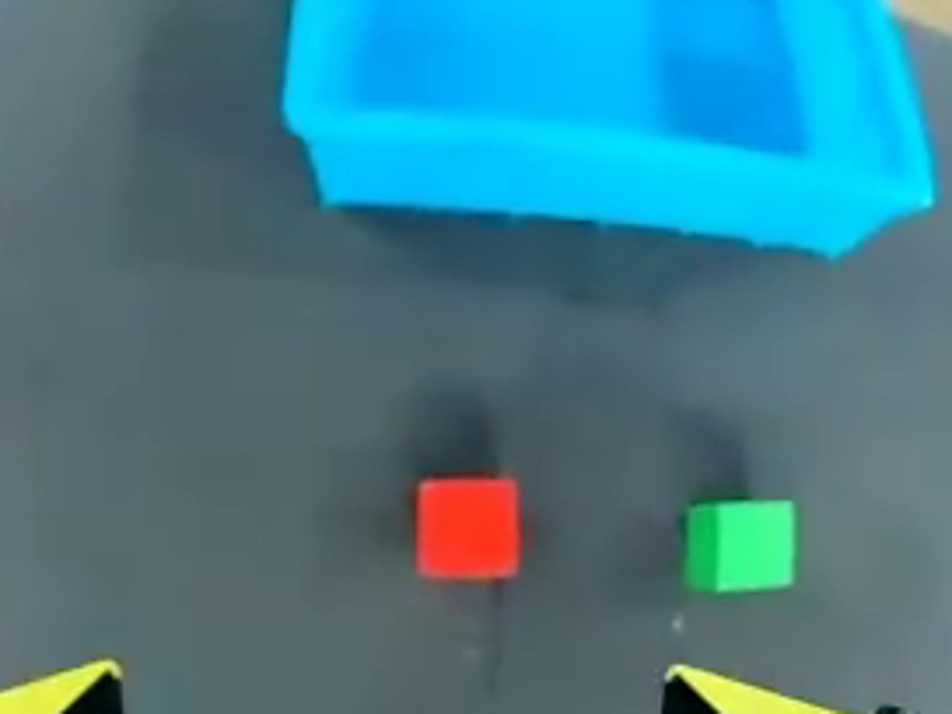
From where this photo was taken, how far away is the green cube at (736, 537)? 23.0 cm.
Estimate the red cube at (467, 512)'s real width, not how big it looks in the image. 3.2 cm.
